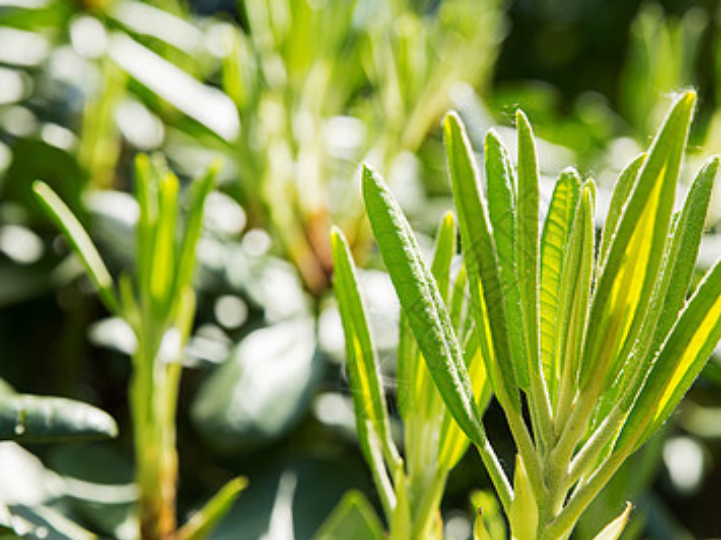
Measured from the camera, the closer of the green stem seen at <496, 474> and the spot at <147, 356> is the green stem seen at <496, 474>.
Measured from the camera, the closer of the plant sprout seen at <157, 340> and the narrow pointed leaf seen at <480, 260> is the narrow pointed leaf.
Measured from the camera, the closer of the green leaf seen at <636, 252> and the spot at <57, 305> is the green leaf seen at <636, 252>.
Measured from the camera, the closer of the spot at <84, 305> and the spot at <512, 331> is the spot at <512, 331>.
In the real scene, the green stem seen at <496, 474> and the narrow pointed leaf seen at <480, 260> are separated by 44 mm, point to point.
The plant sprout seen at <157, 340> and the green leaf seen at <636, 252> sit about 148 mm from each other.
